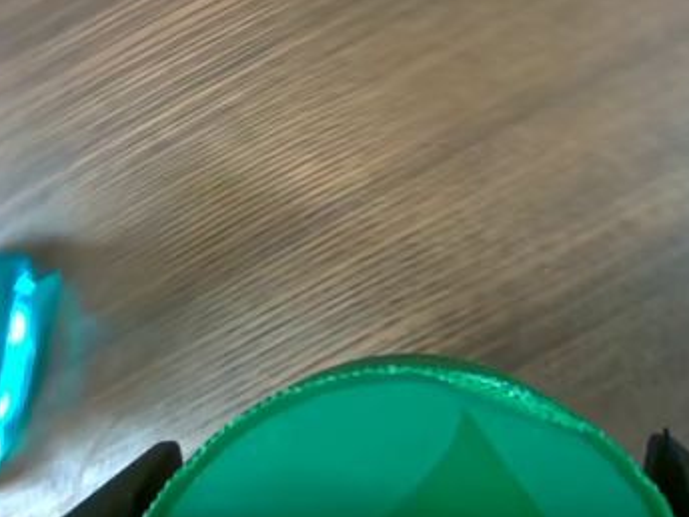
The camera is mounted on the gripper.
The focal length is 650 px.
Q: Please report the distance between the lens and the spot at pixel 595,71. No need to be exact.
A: ~20 cm
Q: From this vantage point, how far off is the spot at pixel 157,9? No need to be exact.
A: ~22 cm
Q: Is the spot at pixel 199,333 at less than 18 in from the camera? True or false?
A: True
